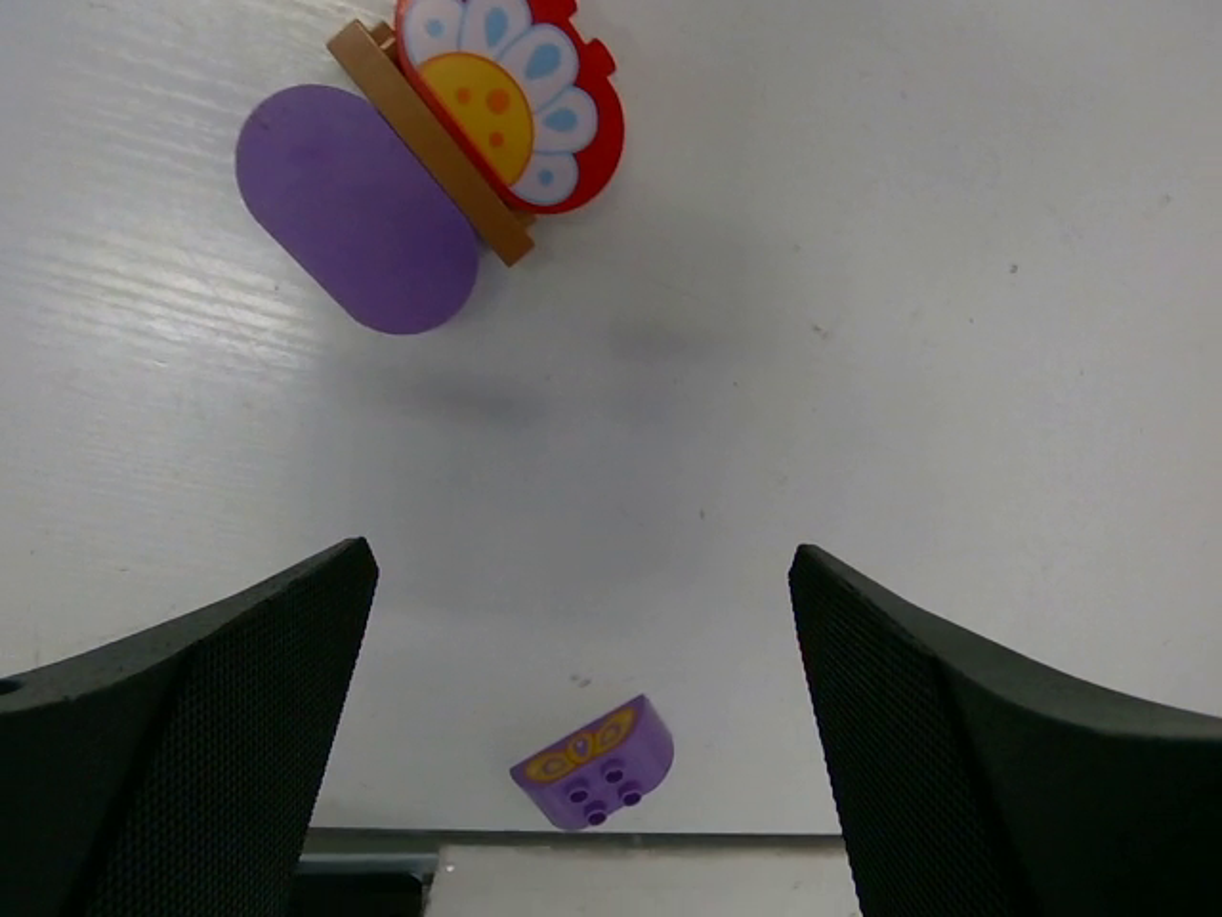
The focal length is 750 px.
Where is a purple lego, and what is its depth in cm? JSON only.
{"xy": [604, 765], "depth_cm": 29.3}
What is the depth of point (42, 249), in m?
0.19
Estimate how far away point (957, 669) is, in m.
0.08
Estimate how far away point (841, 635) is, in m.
0.12
